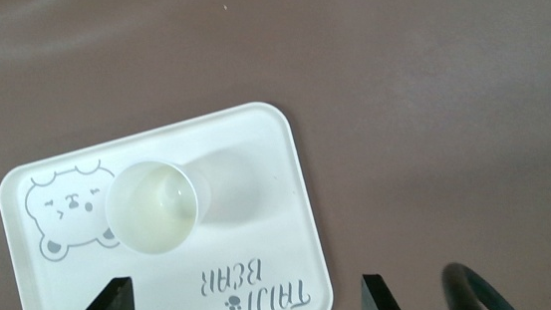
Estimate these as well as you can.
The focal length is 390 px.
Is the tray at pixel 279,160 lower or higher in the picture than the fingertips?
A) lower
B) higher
B)
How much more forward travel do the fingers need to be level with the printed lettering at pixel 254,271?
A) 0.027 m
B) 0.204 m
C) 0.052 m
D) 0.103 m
B)
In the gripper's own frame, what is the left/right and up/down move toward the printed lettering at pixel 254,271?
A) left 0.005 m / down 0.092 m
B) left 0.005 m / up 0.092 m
A)
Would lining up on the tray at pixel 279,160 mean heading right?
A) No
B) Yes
B)
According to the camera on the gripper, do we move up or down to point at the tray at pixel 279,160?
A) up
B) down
A)
